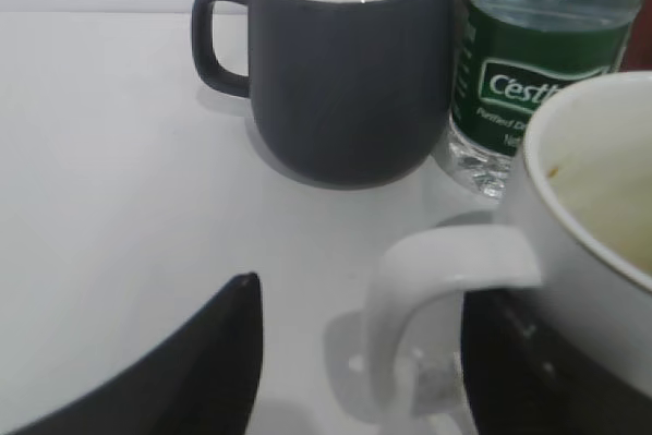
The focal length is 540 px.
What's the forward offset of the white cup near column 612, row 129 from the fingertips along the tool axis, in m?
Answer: 0.033 m
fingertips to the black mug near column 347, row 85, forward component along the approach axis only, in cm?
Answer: 9.4 cm
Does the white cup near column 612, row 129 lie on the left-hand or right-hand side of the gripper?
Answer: Right
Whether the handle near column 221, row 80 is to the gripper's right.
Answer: Nope
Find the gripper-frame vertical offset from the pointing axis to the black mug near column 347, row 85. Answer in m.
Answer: Up: 0.034 m
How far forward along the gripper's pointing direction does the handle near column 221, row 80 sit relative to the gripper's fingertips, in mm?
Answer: 159 mm
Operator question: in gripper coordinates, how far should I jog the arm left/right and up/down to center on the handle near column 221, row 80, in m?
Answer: Left: 0.065 m; up: 0.022 m
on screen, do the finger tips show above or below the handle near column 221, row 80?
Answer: Below
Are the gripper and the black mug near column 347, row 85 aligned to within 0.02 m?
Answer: Nope
